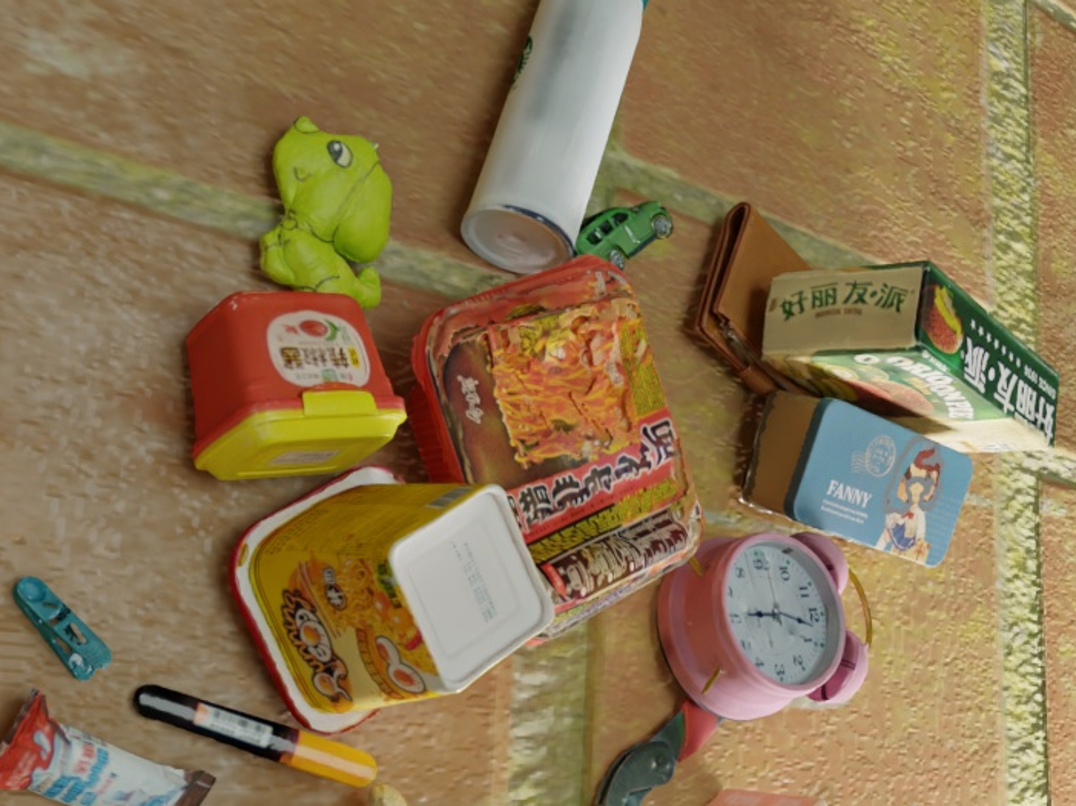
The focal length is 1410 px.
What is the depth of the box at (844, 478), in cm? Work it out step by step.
Endpoints: (752, 437), (961, 510)
Actual span ~ 15.1 cm
Apparent span = sqrt((961 - 752)**2 + (510 - 437)**2) = 221 px
Distance from the camera = focal length * actual span / apparent span = 1410 * 15.1 / 221 = 96.3 cm
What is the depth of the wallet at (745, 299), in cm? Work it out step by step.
Endpoints: (760, 214), (740, 381)
Actual span ~ 11.6 cm
Apparent span = sqrt((760 - 740)**2 + (381 - 214)**2) = 168 px
Distance from the camera = focal length * actual span / apparent span = 1410 * 11.6 / 168 = 97.4 cm
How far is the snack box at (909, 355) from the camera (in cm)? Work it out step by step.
Endpoints: (769, 287), (1056, 401)
Actual span ~ 21.2 cm
Apparent span = sqrt((1056 - 769)**2 + (401 - 287)**2) = 309 px
Distance from the camera = focal length * actual span / apparent span = 1410 * 21.2 / 309 = 96.7 cm
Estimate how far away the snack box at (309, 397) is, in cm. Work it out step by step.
Endpoints: (192, 401), (403, 401)
Actual span ~ 10.3 cm
Apparent span = 403 - 192 = 211 px
Distance from the camera = focal length * actual span / apparent span = 1410 * 10.3 / 211 = 68.8 cm
